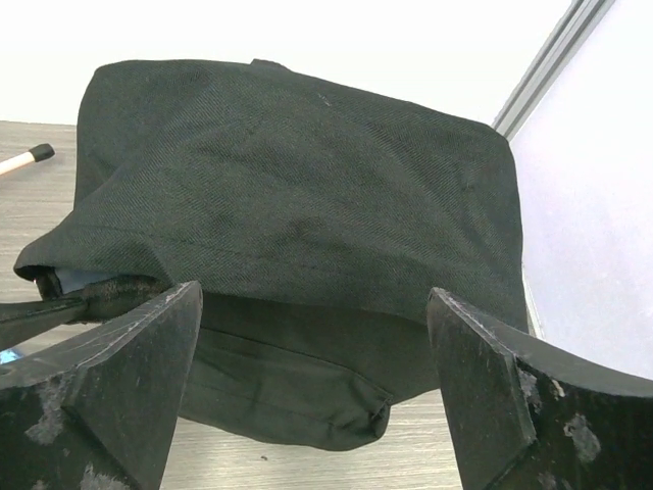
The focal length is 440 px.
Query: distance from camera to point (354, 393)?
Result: Relative to the camera, point (354, 393) sits at a depth of 0.341 m.
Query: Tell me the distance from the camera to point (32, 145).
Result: Judging by eye, point (32, 145) is 0.606 m from the camera.
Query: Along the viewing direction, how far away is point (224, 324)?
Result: Point (224, 324) lies at roughly 0.325 m from the camera.
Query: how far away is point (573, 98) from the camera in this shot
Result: Judging by eye, point (573, 98) is 0.569 m from the camera.
